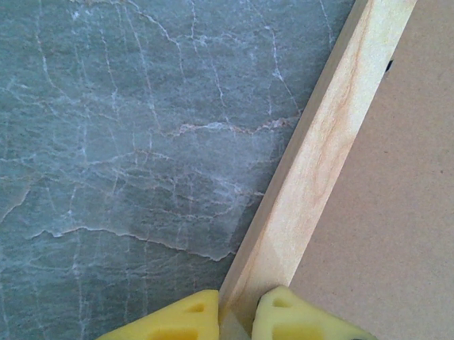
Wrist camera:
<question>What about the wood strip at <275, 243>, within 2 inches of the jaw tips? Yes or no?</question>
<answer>yes</answer>
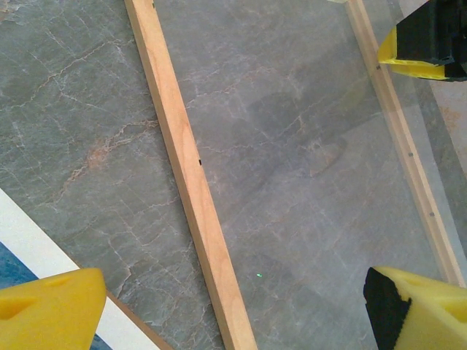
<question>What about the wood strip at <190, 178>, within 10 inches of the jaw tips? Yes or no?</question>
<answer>yes</answer>
